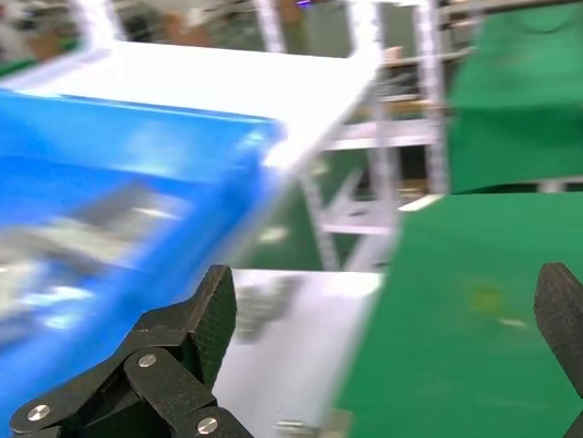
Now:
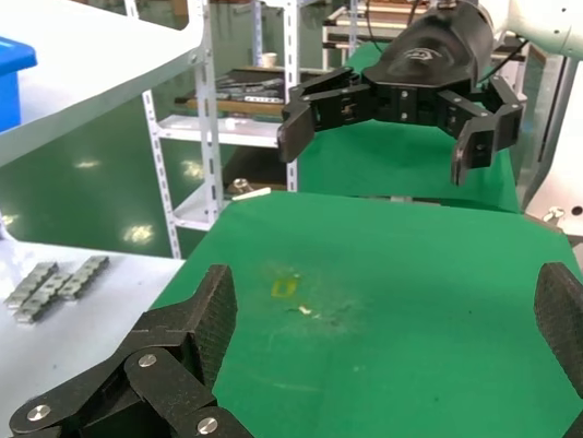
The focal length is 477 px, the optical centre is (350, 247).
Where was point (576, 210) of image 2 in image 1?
out of view
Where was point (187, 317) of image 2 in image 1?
on the gripper
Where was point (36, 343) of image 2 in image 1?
[254, 362]
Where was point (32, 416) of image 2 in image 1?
on the gripper
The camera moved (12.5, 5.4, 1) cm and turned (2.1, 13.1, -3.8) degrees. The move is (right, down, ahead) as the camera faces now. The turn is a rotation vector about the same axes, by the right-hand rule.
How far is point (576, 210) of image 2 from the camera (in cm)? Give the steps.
Match in image 1: out of view, so can't triangulate
Depth by eye: about 172.2 cm
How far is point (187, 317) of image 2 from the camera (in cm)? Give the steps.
Match in image 1: it moves with the camera, so can't triangulate
Depth by eye: about 12.5 cm
